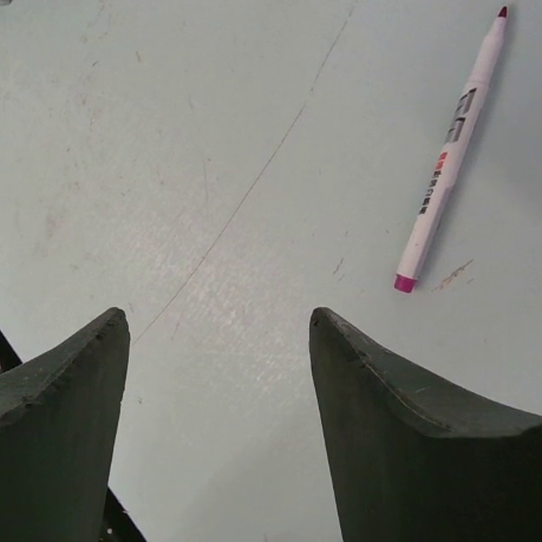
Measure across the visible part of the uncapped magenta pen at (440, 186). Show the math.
Real size ≈ 13.4 cm
Opposite edges: (402, 290), (506, 8)
Size in pixels = √((506 - 402)² + (290 - 8)²) = 301 px
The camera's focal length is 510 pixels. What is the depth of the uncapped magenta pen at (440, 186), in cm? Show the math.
Depth = focal length × real size / size in pixels = 510 × 13.4 / 301 = 22.7 cm
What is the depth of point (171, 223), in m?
0.322
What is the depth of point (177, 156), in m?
0.317
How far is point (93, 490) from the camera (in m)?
0.110
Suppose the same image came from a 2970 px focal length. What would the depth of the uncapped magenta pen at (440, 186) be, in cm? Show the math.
Depth = focal length × real size / size in pixels = 2970 × 13.4 / 301 = 132.2 cm
